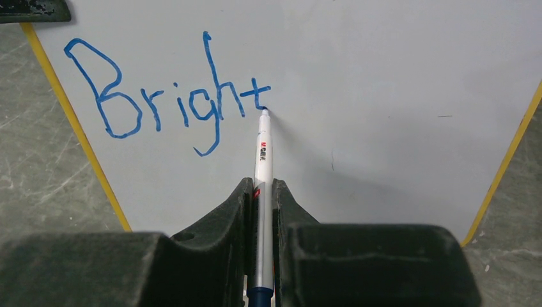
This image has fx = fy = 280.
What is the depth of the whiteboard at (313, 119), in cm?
21.4
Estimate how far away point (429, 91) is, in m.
0.200
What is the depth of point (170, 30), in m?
0.171
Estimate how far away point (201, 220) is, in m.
0.094
